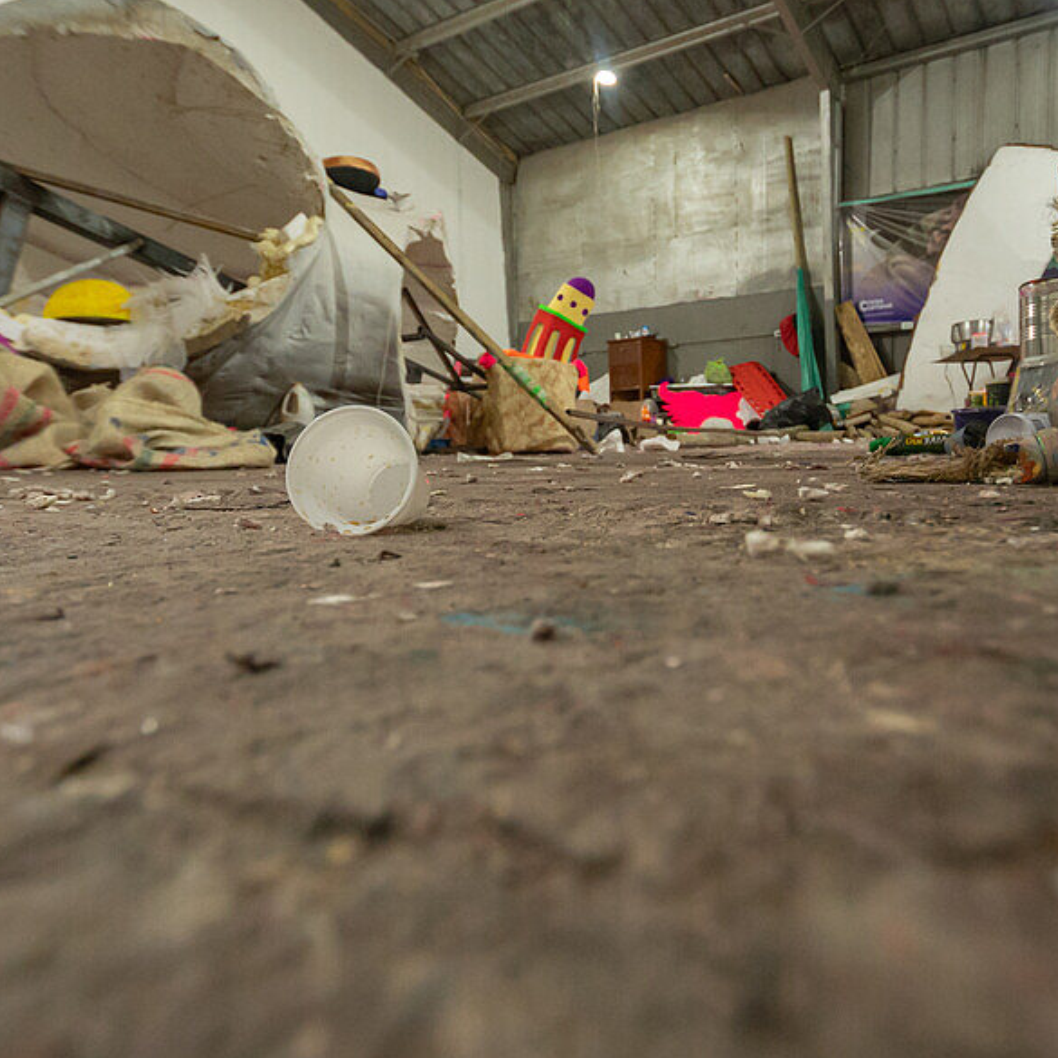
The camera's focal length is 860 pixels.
> I'm curious how wide the overturned plastic cup at x=355, y=472 is. Measure in centimeters. Leave out the unit.
8.9
> Can you tell how far the overturned plastic cup at x=355, y=472 is from the camera (centimeters)? Leave out the unit.
60.1
